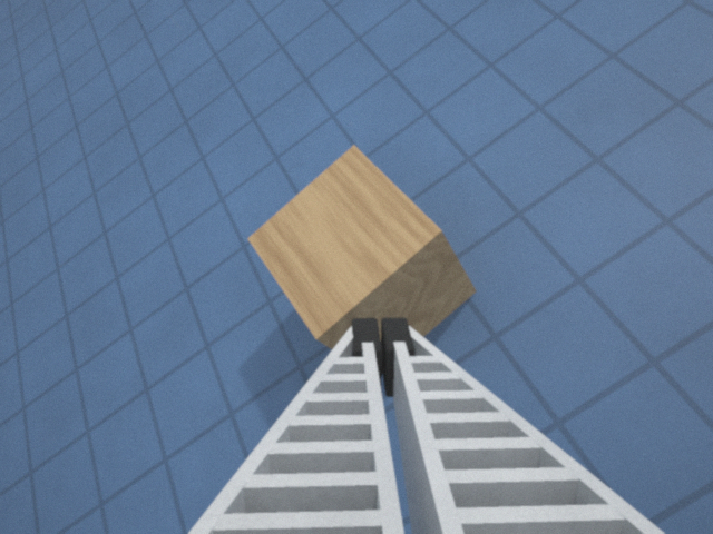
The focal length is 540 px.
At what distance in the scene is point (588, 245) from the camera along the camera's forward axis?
0.595 ft

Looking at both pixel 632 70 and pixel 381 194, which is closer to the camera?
pixel 381 194

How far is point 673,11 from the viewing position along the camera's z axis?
0.205 m

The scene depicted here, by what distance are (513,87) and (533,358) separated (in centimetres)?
11.3

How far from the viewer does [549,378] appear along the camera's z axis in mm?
169

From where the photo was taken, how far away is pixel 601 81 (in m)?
0.205

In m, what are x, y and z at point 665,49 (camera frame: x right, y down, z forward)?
(0.114, -0.080, 0.200)

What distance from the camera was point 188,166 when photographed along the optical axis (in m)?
0.281

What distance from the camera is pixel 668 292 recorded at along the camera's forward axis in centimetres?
16.6

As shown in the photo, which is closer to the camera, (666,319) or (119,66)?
(666,319)

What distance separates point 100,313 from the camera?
0.263m

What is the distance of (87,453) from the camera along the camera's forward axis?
231 millimetres

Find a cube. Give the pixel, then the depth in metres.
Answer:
(360, 254), 0.159 metres

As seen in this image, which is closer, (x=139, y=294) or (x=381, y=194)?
(x=381, y=194)

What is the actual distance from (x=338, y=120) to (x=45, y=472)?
0.203m

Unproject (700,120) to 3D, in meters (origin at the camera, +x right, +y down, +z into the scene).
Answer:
(0.116, -0.050, 0.184)

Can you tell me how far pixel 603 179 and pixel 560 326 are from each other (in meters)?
0.056

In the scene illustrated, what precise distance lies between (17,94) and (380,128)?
0.304m
